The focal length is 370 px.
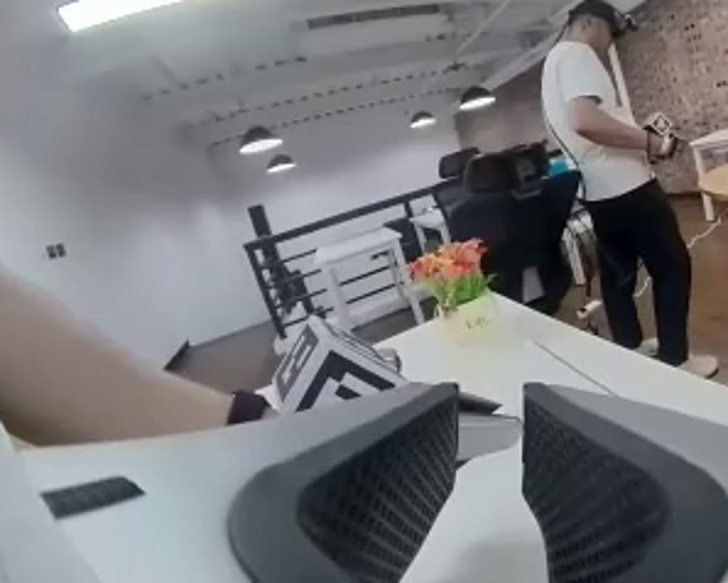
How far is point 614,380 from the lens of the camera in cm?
45.5

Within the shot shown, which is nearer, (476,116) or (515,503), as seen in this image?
(515,503)

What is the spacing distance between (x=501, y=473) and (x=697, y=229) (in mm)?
3276

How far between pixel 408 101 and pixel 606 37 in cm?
404.5

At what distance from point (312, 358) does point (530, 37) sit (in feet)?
17.444

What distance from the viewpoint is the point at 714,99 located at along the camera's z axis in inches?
85.39

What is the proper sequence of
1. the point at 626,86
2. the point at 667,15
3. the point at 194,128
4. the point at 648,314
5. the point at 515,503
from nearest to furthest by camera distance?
the point at 515,503, the point at 648,314, the point at 667,15, the point at 626,86, the point at 194,128

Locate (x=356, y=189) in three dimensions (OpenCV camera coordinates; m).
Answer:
(-0.131, -1.301, 4.822)

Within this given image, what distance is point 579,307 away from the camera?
2151 mm

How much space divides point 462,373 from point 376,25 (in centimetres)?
370.5

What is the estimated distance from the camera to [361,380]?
269 mm

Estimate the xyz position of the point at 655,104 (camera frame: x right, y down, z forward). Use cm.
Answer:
(318.0, -200.1, 287.8)

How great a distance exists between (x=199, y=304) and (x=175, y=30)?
123.13 inches

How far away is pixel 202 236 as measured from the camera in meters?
5.012

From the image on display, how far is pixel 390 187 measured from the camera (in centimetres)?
483.5

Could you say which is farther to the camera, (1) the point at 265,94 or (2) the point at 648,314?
(1) the point at 265,94

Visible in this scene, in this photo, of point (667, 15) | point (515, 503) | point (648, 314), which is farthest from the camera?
point (667, 15)

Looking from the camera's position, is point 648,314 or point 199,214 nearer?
point 648,314

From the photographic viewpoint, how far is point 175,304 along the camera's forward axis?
4281 mm

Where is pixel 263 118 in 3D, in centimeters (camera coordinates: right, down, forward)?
(-140.6, -214.1, 462.9)

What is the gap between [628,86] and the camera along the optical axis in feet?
10.278

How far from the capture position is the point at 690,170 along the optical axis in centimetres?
275.7

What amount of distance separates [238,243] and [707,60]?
5.896 meters
